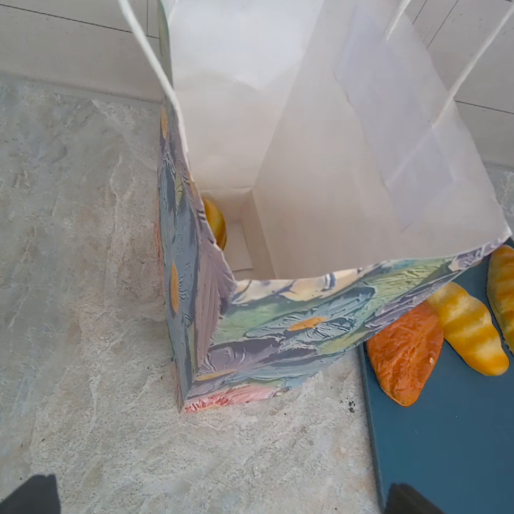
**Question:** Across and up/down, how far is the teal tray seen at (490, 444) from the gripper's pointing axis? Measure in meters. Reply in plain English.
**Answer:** Shift 0.299m to the right and 0.232m down.

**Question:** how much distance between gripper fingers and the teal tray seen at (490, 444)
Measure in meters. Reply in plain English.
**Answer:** Distance is 0.435m.

